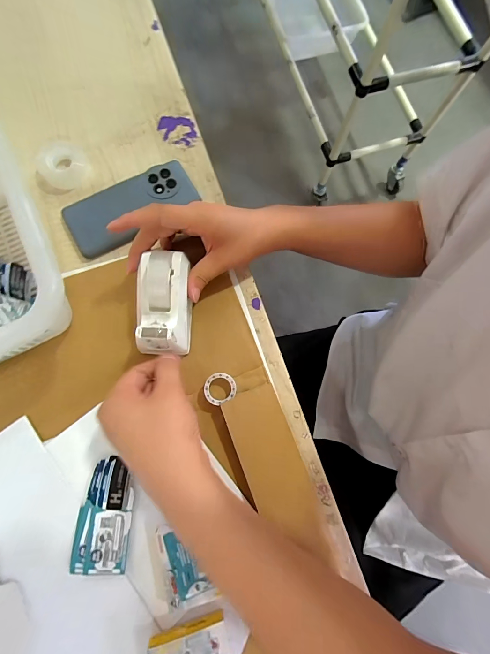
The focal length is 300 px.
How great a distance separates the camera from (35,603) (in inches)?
11.20

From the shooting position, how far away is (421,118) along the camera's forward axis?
104.4 cm

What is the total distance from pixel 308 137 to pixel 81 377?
4.527ft

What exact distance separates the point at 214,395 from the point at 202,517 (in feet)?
0.470

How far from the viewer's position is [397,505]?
0.429m

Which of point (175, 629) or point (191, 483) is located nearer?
point (191, 483)

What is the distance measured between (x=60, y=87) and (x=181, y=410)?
49.2 centimetres

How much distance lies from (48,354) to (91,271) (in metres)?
0.110

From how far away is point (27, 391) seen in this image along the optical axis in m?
0.329

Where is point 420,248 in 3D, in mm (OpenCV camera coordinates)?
(236, -105, 401)

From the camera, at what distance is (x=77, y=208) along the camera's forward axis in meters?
0.378

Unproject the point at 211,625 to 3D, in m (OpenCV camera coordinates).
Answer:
(-0.031, 0.276, 0.276)

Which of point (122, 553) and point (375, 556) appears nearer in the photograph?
point (122, 553)

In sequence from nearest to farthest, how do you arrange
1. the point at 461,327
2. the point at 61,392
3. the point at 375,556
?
the point at 461,327
the point at 61,392
the point at 375,556

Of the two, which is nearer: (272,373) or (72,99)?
(272,373)

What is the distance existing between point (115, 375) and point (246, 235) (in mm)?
214

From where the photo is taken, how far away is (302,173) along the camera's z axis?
4.121 ft

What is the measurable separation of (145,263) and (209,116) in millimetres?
1242

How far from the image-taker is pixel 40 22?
46.3 cm

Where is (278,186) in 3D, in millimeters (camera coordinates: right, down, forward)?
(138, -587, 1246)

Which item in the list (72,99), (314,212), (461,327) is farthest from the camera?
(72,99)

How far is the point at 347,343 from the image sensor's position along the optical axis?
51.4cm

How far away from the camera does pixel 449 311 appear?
0.288 metres
